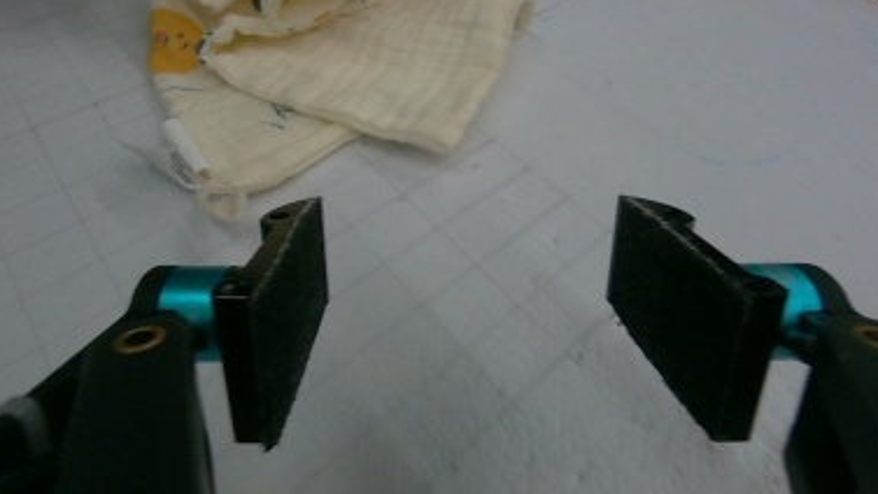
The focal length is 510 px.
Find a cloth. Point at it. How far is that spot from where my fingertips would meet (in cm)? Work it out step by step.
Where the fingertips would meet: at (456, 243), depth ≈ 11.2 cm
Cloth: at (336, 40), depth ≈ 23.4 cm
Ahead = object depth − fingertip depth = 23.4 − 11.2 = 12.2 cm
Right of the fingertips ≈ -4.6 cm
Down from the fingertips ≈ -8.7 cm
Distance = √(ahead² + right² + down²) = √(12.2² + (-4.6)² + (-8.7)²) = 15.7 cm
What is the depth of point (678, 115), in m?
0.221
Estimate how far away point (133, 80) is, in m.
0.219
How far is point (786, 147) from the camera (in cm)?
21.2
